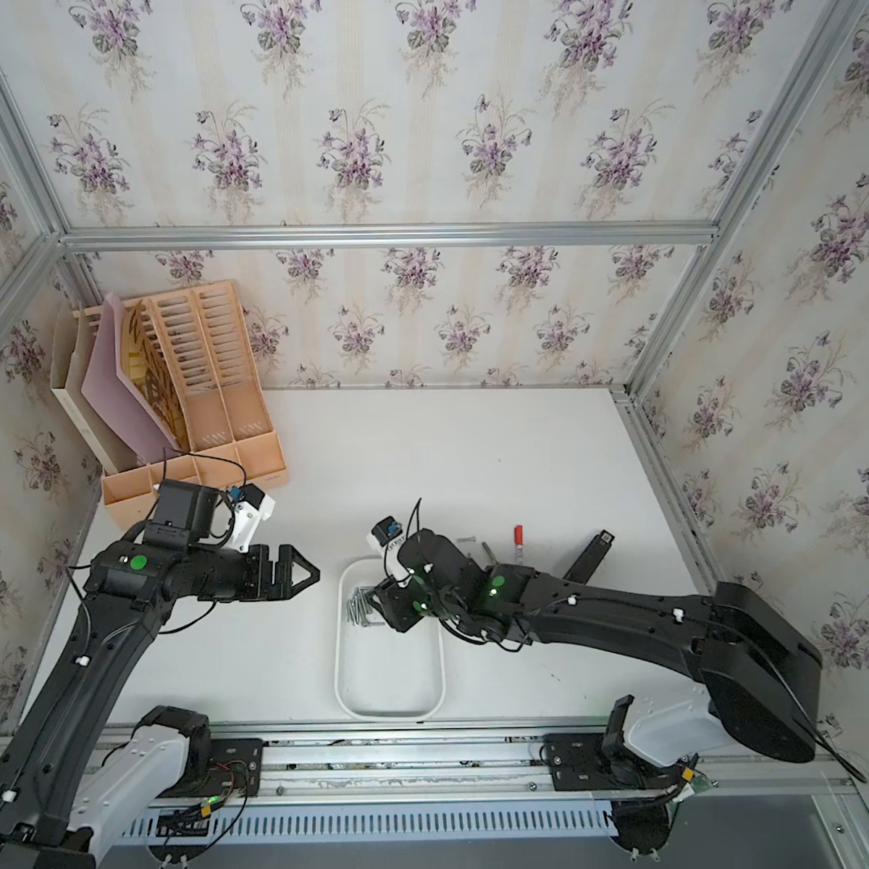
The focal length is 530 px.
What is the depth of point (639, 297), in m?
1.099
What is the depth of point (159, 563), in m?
0.507
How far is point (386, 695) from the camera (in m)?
0.808
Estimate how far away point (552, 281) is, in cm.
107.8
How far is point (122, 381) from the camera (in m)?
0.837
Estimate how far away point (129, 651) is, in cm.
53.7
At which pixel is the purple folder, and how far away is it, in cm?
(107, 389), 85.6 cm
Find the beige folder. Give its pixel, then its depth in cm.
(70, 361), 84.2 cm
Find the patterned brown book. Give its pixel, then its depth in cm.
(146, 368), 99.4 cm
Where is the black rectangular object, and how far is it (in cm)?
(584, 566), 94.7 cm
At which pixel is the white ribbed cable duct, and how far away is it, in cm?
(521, 821), 71.4 cm
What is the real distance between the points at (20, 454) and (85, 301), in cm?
33.1
